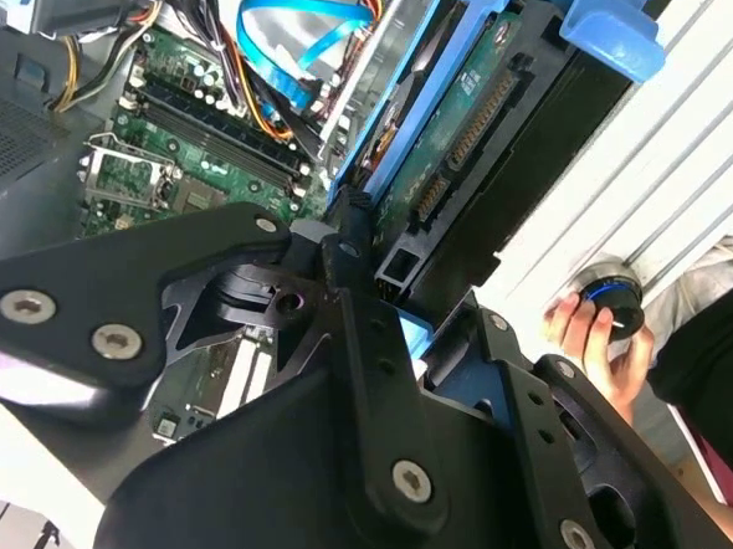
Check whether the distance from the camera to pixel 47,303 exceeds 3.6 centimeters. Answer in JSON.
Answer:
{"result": true}
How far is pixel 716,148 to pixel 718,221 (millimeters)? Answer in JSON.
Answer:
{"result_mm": 77}
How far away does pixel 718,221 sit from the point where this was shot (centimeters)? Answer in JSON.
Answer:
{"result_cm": 46.3}
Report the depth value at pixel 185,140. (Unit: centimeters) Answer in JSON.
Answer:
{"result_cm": 40.3}
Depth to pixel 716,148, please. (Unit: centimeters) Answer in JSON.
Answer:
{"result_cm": 42.4}
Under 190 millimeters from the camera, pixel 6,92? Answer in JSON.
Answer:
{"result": false}
